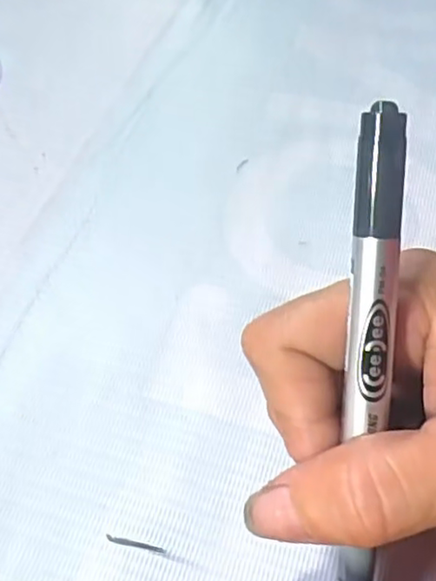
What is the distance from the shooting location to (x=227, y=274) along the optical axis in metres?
0.237

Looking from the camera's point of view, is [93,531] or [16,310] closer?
[93,531]

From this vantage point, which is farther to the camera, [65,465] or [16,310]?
[16,310]

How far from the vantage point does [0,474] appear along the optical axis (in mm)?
195

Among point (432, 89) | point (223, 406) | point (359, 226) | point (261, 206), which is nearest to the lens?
point (359, 226)

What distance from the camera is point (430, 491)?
128mm

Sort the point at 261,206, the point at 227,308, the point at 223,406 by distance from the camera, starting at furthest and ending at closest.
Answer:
the point at 261,206
the point at 227,308
the point at 223,406

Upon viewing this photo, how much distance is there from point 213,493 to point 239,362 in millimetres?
44

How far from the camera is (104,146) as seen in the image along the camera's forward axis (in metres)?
0.278

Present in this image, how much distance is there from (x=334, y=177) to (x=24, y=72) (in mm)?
160

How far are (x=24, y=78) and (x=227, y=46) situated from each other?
100mm

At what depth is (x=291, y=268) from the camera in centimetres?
23.6

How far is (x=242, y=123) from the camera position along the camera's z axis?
28.3 centimetres

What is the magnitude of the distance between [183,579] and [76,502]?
39 millimetres

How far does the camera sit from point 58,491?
0.629 ft

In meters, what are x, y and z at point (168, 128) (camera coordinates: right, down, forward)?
(-0.022, -0.073, 0.284)

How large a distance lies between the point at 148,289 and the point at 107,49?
14.7 cm

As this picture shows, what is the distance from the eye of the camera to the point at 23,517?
0.188 m

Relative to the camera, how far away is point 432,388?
0.483ft

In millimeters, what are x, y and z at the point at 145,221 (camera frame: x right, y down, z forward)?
(-29, -27, 253)

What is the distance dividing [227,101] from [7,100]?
0.102 metres

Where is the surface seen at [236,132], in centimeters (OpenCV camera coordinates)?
(0.8, -7.0, 28.0)
